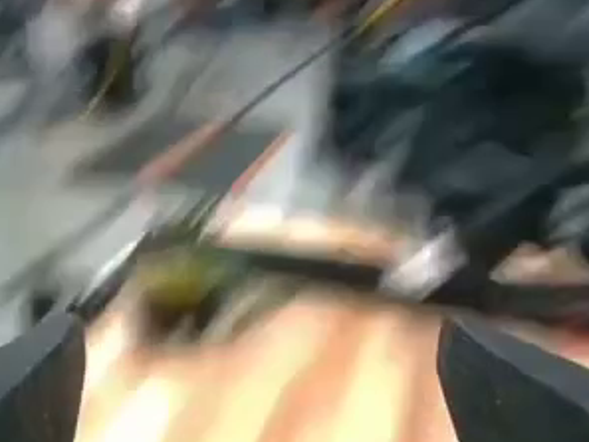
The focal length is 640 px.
The spot at [169, 393] has a depth from the camera of five hundred forty-five millimetres.
In this image, the depth of the spot at [284, 437] is roughly five hundred seven millimetres.
Of the pair the spot at [2, 314] and the spot at [439, 316], the one farther out is the spot at [2, 314].
Seen from the camera, the spot at [201, 278] lies at a depth of five hundred ninety-eight millimetres.
The distance from the camera to the spot at [104, 302] comes out to six hundred forty-eight millimetres.
In camera coordinates, the spot at [236, 173] has a depth of three thousand three hundred thirty-eight millimetres.
